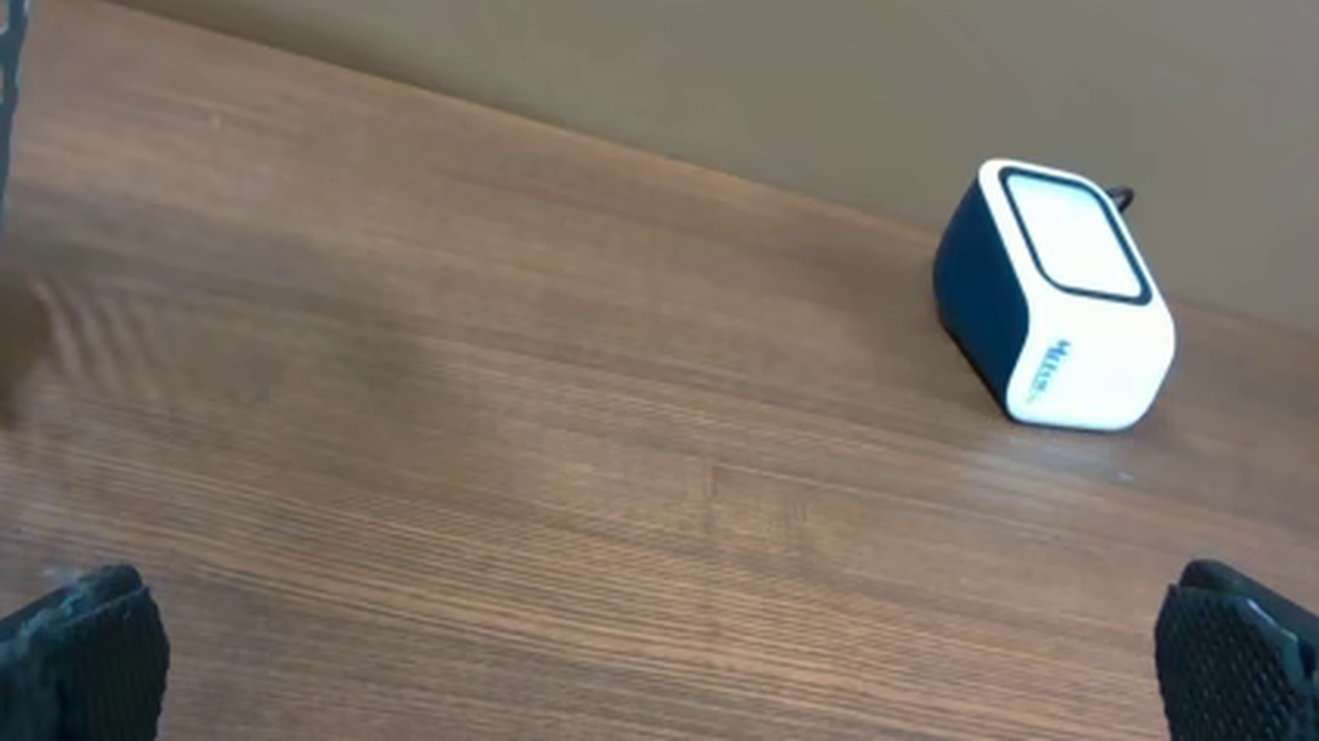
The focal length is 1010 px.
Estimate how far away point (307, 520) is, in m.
0.307
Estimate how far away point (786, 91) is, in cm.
60.9
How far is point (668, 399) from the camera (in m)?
0.415
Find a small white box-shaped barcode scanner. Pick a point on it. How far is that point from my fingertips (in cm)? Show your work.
Where the fingertips would meet: at (658, 619), depth ≈ 9.5 cm
Small white box-shaped barcode scanner: at (1051, 307), depth ≈ 46.4 cm
Ahead = object depth - fingertip depth = 46.4 - 9.5 = 36.9 cm
Right of the fingertips ≈ 17.9 cm
Down from the fingertips ≈ -1.4 cm
Total distance = √(ahead² + right² + down²) = √(36.9² + 17.9² + (-1.4)²) = 41.0 cm
